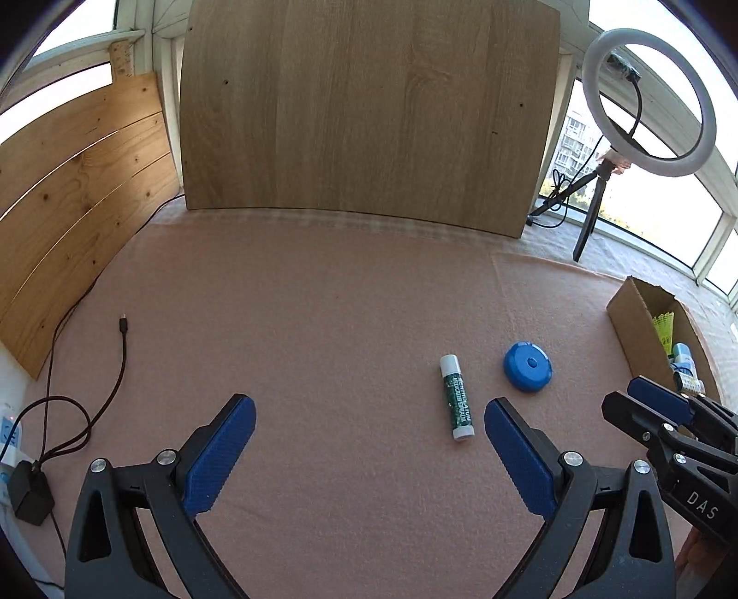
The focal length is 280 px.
<question>Answer this for the image: the point at (347, 477) closer to the camera than the point at (391, 114)?</question>
<answer>Yes</answer>
<question>is the camera less than 100 mm away from the point at (425, 420)</question>
<answer>No</answer>
<question>Tell me how far into the scene the point at (268, 460) sits, measured from the camera.</question>
<answer>~171 mm</answer>
<question>Find the depth of the point at (283, 439).</question>
<answer>~183 mm</answer>
<question>Is the point at (462, 534) more remote from the camera than the point at (574, 372)?</question>
<answer>No</answer>
<question>Based on this photo, what's the distance between the point at (391, 114) and the point at (347, 477)?</question>
<answer>~395 mm</answer>
<question>How far is the point at (268, 460) to the point at (462, 534)?</question>
<answer>~146 mm</answer>
